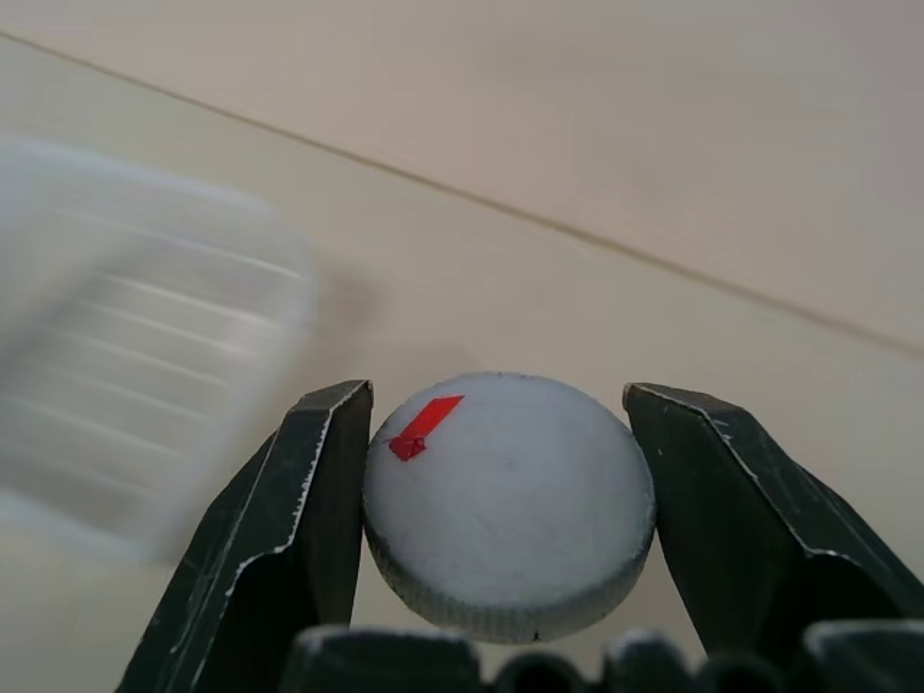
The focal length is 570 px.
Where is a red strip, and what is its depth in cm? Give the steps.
Pixel: (406, 446)
Edge pixels: (398, 455), (455, 396)
Apparent size = √((455 − 398)² + (455 − 396)²) = 82 px
True size ≈ 1.3 cm
Depth = focal length × true size / apparent size = 570 × 1.3 / 82 = 9.0 cm
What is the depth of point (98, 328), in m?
0.21
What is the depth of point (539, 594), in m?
0.07
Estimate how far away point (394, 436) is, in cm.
8.9
